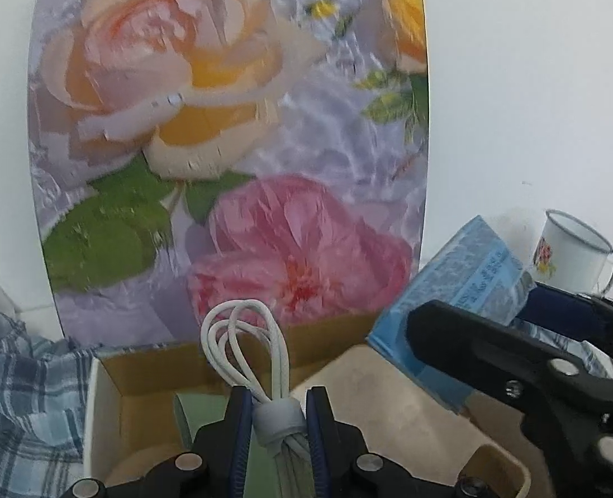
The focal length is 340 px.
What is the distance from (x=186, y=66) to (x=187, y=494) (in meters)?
0.227

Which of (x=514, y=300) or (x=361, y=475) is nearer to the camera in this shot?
(x=361, y=475)

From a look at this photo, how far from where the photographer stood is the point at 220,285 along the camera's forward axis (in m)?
0.238

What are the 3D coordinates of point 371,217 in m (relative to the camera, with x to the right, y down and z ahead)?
(0.049, -0.024, 0.256)

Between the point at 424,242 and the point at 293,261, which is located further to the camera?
the point at 424,242

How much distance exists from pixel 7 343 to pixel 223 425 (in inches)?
8.92

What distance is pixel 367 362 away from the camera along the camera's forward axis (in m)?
0.199

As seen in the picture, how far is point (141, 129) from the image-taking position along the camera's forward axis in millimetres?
195

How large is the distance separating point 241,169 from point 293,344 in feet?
0.391

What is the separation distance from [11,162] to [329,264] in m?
0.274

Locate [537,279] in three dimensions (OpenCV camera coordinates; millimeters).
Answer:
(291, 24, 359)

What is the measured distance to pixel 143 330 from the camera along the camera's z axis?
0.753 ft

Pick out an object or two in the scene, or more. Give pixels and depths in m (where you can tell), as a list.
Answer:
- floral panel (223, 127): 0.211 m
- coiled white cable (248, 345)
- cardboard box (145, 378): 0.180 m
- enamel mug (574, 255)

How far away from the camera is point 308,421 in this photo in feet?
0.311

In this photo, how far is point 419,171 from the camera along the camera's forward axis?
0.257 metres

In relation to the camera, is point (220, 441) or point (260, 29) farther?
point (260, 29)

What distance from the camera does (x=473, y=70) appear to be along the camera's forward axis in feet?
0.971

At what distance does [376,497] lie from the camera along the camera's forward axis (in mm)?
58
